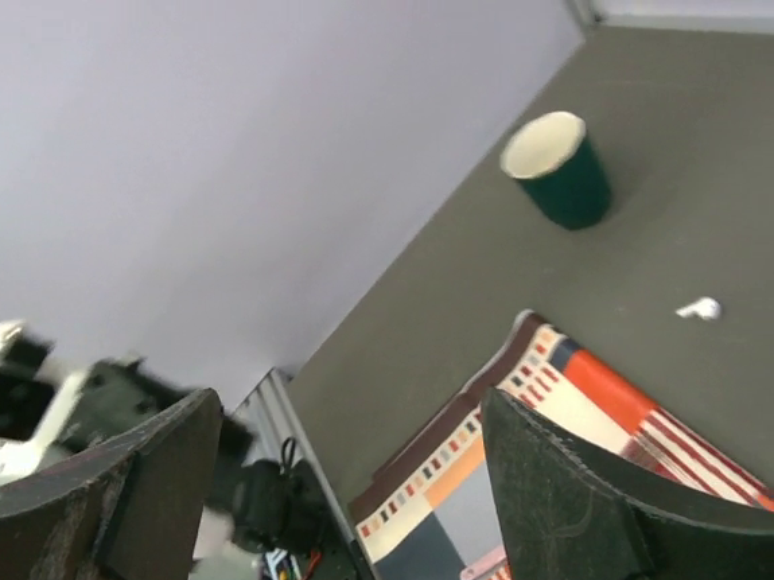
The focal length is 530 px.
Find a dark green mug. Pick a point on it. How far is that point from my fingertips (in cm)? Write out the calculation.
Where the fingertips would meet: pixel (351, 399), depth ≈ 14.9 cm
Dark green mug: pixel (551, 158), depth ≈ 54.3 cm
Forward = object depth - fingertip depth = 54.3 - 14.9 = 39.4 cm
Right of the fingertips ≈ 19.7 cm
Down from the fingertips ≈ -19.5 cm
Total distance = √(forward² + right² + down²) = √(39.4² + 19.7² + (-19.5)²) = 48.2 cm
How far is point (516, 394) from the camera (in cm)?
54.8
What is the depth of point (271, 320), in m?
0.836
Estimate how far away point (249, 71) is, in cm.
64.9
